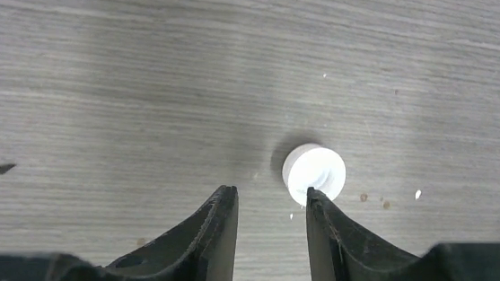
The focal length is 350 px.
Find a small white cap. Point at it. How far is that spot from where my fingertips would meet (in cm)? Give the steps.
Where the fingertips would meet: at (271, 198), depth ≈ 14.9 cm
Small white cap: at (315, 166), depth ≈ 18.3 cm
Forward = object depth − fingertip depth = 18.3 − 14.9 = 3.4 cm
Right of the fingertips ≈ 2.2 cm
Down from the fingertips ≈ -1.3 cm
Distance = √(forward² + right² + down²) = √(3.4² + 2.2² + (-1.3)²) = 4.3 cm
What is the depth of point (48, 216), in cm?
16.4
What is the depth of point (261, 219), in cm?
19.2
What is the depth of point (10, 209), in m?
0.16
